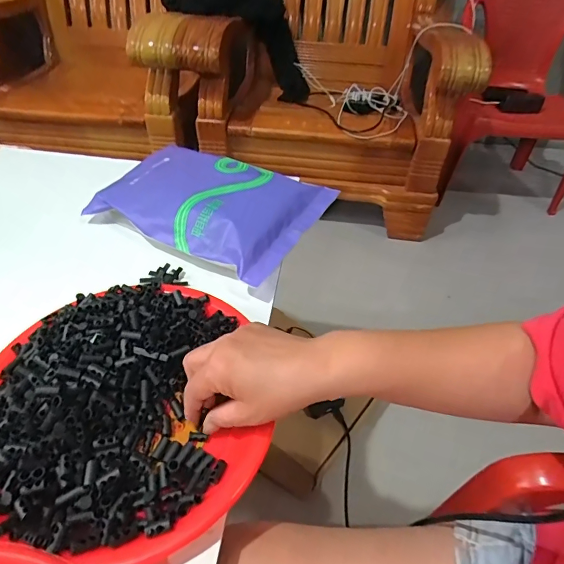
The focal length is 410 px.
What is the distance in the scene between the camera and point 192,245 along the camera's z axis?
493 mm

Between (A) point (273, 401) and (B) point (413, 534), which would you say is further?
(B) point (413, 534)

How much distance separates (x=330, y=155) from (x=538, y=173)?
100.3 cm

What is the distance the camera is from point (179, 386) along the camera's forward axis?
1.252 feet

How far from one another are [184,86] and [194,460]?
5.437 feet

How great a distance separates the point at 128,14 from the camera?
1.531 metres

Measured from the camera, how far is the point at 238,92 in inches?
55.77

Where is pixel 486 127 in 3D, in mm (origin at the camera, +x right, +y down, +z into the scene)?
(643, -485, 1300)

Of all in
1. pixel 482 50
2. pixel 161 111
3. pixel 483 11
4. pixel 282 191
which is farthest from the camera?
pixel 483 11

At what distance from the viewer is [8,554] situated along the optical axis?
0.882 feet

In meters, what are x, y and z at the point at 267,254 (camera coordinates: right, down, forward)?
(-0.017, -0.032, 0.482)

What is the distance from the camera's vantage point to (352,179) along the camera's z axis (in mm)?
1272

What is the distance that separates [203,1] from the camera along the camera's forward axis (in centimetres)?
118.0

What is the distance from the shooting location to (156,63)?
1072 mm

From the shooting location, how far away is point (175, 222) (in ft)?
1.668

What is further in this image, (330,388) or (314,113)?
(314,113)

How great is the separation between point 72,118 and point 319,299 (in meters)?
0.931

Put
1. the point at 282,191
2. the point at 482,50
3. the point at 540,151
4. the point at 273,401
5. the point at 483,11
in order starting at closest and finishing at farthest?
the point at 273,401 → the point at 282,191 → the point at 482,50 → the point at 483,11 → the point at 540,151

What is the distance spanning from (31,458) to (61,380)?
0.061 m

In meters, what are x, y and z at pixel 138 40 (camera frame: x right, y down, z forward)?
(-0.364, -0.614, 1.051)

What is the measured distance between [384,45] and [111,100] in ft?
3.284

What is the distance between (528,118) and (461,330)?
1.274 metres

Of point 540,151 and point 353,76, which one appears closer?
point 353,76
